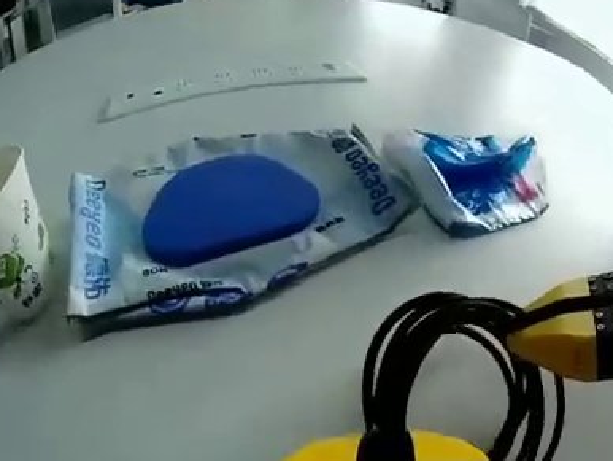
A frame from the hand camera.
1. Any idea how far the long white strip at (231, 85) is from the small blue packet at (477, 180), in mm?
Around 259 millimetres
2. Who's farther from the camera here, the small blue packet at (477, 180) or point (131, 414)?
The small blue packet at (477, 180)
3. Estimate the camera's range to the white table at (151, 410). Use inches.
Around 5.1 inches
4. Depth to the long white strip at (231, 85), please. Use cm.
Around 32.9 centimetres
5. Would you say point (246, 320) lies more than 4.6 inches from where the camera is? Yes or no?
Yes
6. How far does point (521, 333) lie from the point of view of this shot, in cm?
Around 12.3 centimetres
